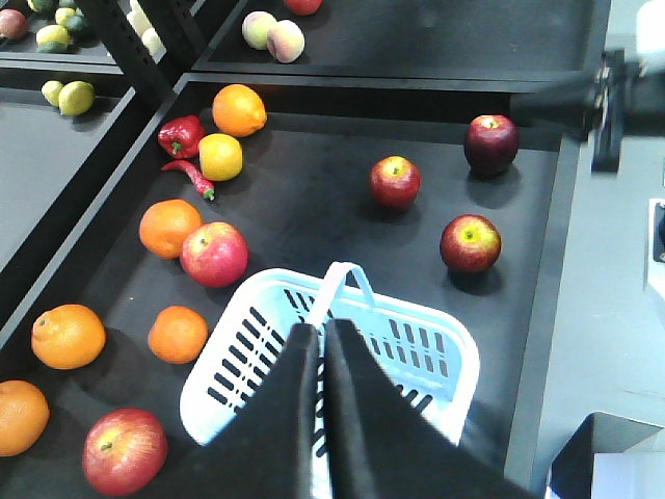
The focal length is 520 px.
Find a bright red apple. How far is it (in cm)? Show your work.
Pixel: (215, 255)
Edges: (193, 278), (238, 232)
Size in pixels = √((238 - 193)² + (278 - 232)²) = 64 px
Real size ≈ 9.1 cm
Depth = focal length × real size / size in pixels = 520 × 9.1 / 64 = 73.9 cm
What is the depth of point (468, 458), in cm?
6.7
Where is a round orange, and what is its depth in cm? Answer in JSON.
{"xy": [168, 228], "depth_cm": 78.3}
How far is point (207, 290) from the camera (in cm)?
79.5
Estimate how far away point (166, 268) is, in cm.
84.7
